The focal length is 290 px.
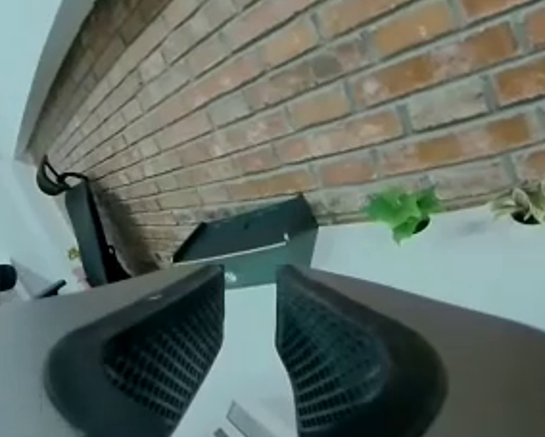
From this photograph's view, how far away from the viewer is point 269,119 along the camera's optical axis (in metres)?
0.52

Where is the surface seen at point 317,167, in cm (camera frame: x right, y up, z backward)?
(8.3, 9.0, -52.6)

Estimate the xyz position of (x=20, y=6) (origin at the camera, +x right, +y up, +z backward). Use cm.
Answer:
(-84.0, 62.2, -57.1)

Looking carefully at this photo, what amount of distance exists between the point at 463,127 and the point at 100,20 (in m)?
0.92

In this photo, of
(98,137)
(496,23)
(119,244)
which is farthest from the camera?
(119,244)

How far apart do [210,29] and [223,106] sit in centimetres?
16.0

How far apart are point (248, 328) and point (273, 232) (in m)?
0.15

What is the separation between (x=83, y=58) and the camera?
2.485ft

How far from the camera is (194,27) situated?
0.47 metres

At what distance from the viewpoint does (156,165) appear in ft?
2.73

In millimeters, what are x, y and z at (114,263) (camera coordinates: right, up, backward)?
(-654, -219, -1165)

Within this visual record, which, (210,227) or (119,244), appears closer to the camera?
(210,227)

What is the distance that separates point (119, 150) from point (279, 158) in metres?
0.67

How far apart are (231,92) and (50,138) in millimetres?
1502

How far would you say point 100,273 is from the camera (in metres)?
1.15

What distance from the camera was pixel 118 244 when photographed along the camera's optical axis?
151.1cm

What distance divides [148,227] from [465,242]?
3.453 ft

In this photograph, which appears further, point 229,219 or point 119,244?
point 119,244

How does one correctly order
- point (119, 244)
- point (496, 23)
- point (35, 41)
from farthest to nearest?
point (119, 244) → point (35, 41) → point (496, 23)

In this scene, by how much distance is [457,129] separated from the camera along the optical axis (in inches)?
14.25

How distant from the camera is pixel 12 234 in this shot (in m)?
2.02

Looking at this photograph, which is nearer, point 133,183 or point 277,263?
point 277,263

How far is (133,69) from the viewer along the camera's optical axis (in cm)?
64.7
